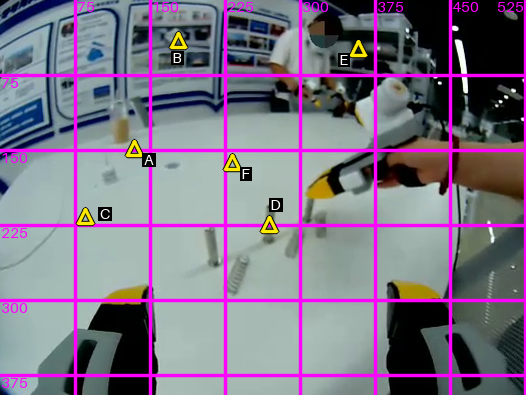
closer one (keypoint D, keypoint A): keypoint D
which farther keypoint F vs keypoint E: keypoint E
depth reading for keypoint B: 157.2 cm
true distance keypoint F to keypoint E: 371.6 cm
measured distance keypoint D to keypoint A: 61.2 cm
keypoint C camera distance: 30.3 cm
